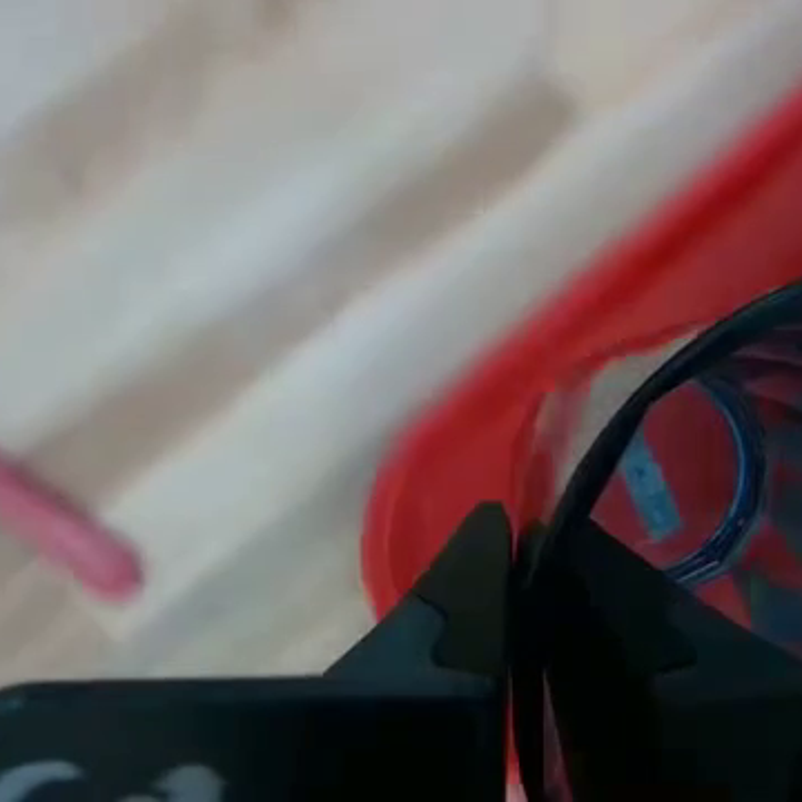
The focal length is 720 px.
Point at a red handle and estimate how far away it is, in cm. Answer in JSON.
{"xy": [30, 509], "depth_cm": 26.5}
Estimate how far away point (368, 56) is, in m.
0.284
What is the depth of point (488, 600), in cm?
7.3
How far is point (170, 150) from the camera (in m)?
0.275
